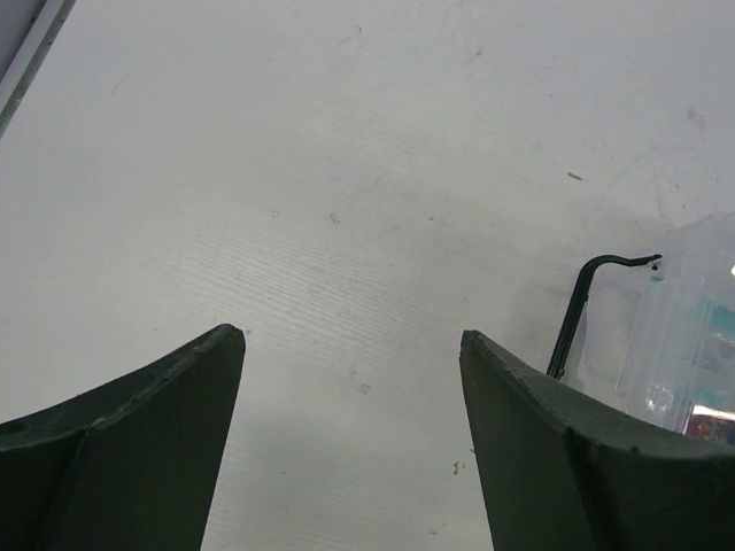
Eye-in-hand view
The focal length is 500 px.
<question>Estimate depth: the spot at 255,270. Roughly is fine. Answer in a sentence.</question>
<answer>The distance between the lens and the spot at 255,270 is 34 cm.</answer>
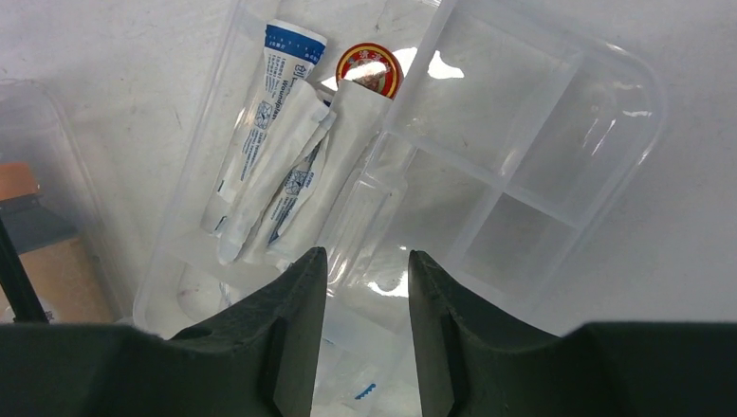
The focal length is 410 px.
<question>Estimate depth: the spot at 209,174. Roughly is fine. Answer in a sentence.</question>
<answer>The distance between the lens and the spot at 209,174 is 20 cm.</answer>
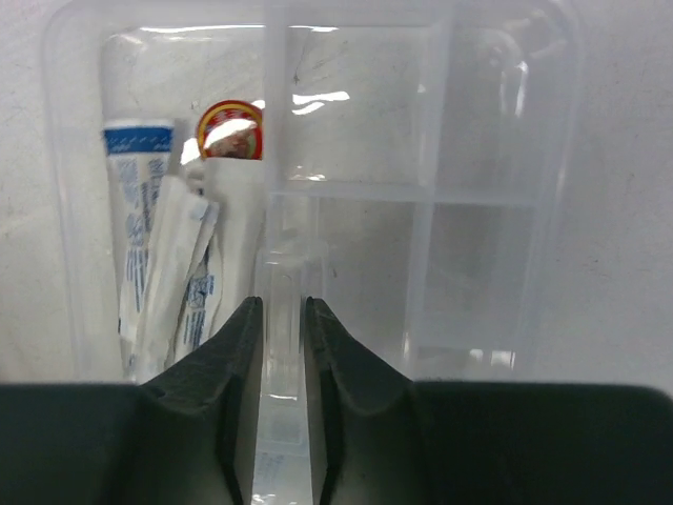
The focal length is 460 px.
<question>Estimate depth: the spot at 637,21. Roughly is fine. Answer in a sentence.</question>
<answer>The distance between the lens and the spot at 637,21 is 14 cm.</answer>
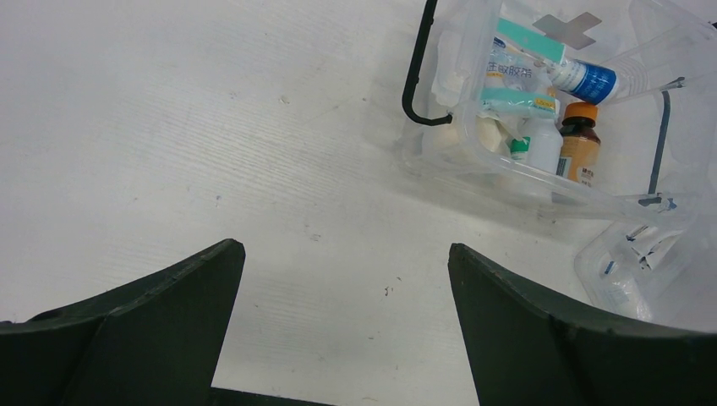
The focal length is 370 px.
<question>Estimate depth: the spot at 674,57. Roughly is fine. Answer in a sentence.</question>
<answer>The distance between the lens and the spot at 674,57 is 44 cm.</answer>
